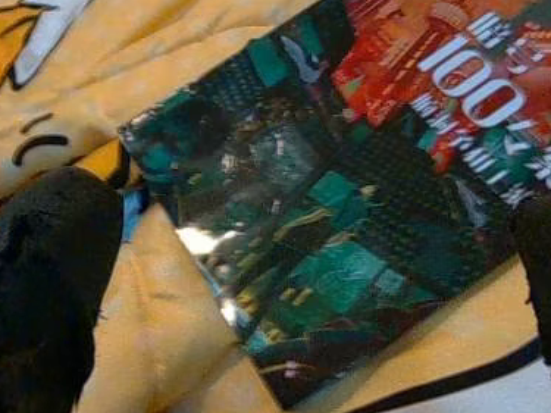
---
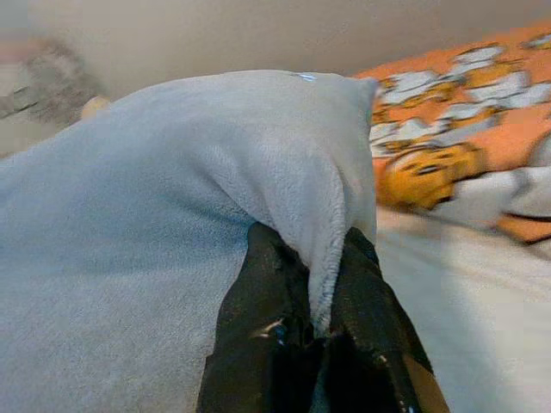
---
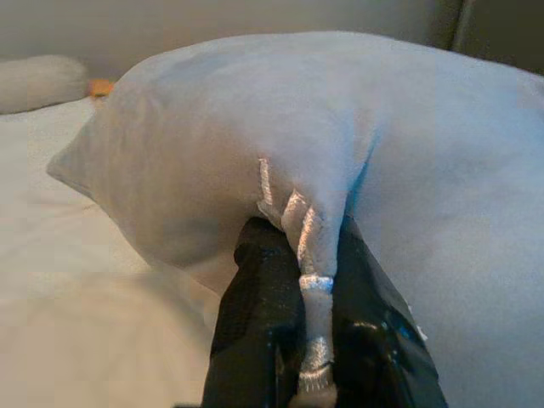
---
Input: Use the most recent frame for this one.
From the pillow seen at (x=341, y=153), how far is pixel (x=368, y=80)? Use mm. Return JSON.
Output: {"answer_mm": 64}
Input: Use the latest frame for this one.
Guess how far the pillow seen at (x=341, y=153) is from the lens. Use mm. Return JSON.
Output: {"answer_mm": 85}
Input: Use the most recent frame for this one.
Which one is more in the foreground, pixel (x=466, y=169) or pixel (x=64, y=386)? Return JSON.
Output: {"answer": "pixel (x=466, y=169)"}
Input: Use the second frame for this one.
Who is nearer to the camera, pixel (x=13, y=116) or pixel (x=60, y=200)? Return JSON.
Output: {"answer": "pixel (x=60, y=200)"}
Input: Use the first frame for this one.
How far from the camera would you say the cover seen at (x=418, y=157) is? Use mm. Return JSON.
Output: {"answer_mm": 235}
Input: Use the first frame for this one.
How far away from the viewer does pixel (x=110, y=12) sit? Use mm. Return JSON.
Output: {"answer_mm": 389}
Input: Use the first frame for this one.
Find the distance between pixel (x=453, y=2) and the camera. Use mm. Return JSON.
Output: {"answer_mm": 261}
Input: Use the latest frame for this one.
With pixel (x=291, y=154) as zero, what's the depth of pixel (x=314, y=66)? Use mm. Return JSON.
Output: {"answer_mm": 62}
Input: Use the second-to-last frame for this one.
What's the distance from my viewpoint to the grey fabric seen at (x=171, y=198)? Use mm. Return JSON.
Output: {"answer_mm": 106}
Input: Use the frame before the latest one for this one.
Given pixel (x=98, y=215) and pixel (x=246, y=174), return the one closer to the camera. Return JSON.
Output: {"answer": "pixel (x=246, y=174)"}
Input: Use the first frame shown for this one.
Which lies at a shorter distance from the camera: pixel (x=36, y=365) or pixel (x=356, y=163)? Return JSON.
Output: {"answer": "pixel (x=36, y=365)"}
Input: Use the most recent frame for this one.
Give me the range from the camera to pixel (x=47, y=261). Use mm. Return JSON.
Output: {"answer_mm": 432}
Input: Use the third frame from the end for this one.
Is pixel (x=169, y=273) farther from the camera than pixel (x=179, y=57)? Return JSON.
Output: {"answer": false}
